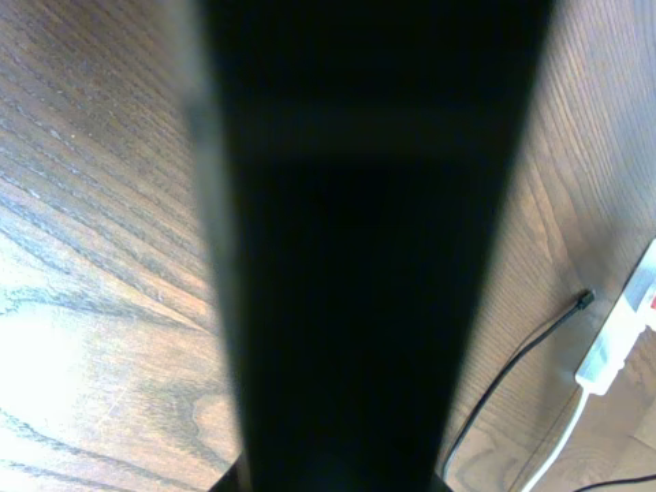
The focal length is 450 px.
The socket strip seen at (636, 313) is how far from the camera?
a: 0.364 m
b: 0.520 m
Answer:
b
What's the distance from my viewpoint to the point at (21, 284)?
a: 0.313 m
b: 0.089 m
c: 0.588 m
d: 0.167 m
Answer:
d
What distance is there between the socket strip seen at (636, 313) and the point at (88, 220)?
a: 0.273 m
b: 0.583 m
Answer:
b
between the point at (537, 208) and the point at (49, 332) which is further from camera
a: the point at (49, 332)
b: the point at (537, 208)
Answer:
b
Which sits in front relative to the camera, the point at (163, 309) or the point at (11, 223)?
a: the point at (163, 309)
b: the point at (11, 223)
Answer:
b
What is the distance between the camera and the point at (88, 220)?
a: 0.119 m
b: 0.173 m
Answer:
b
